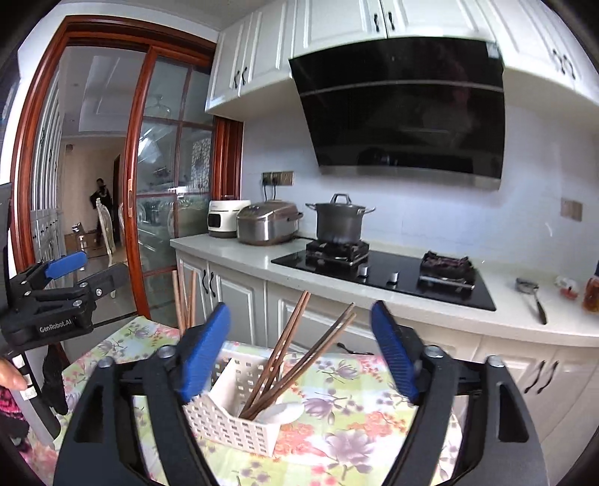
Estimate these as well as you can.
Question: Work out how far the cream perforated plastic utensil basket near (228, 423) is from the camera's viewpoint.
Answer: 21.1 cm

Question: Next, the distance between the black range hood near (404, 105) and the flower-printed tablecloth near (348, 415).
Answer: 100.6 cm

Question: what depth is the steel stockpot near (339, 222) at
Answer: 87.9 cm

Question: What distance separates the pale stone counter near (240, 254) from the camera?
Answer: 98.8 cm

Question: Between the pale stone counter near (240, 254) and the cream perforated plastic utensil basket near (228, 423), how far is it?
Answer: 81.7 cm

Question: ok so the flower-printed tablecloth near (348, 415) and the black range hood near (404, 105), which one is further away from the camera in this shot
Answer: the black range hood

